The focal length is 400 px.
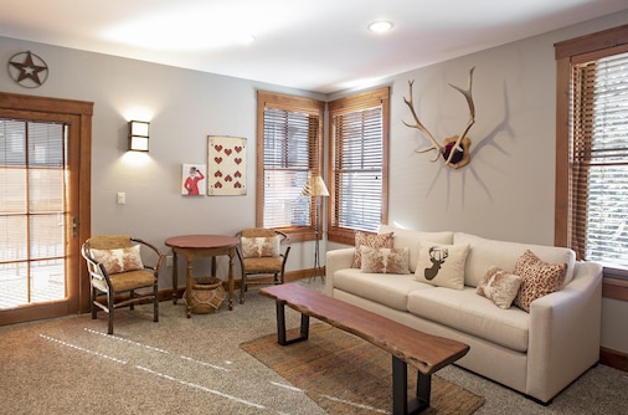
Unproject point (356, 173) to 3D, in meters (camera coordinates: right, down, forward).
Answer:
(0.56, -0.46, 5.47)

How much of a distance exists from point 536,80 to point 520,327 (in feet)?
6.93

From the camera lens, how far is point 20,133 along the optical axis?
3.62m

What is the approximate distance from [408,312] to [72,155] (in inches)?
140

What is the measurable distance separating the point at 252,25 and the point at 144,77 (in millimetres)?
1675

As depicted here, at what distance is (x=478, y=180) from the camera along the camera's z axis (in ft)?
13.3

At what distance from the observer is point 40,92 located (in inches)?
145

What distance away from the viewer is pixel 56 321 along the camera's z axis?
12.5 feet

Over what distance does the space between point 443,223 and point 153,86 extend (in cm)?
349

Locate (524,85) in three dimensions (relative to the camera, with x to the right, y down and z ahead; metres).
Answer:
(1.84, -1.08, 3.65)

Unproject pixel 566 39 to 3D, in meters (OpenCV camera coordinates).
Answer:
(2.03, -1.37, 3.38)

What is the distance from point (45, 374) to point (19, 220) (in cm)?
166

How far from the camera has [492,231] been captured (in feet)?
13.0

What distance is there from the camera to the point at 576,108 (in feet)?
11.1

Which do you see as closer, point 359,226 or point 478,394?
point 478,394

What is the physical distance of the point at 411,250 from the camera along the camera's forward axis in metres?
4.25

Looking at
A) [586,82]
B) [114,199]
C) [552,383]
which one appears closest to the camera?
[552,383]

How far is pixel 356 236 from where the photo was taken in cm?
454

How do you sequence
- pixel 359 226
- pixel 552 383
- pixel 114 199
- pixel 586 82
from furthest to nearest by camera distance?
1. pixel 359 226
2. pixel 114 199
3. pixel 586 82
4. pixel 552 383

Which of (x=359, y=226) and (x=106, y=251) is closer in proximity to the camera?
(x=106, y=251)

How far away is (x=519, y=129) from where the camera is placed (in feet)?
12.2

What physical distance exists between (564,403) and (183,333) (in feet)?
9.56

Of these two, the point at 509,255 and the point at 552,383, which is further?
the point at 509,255
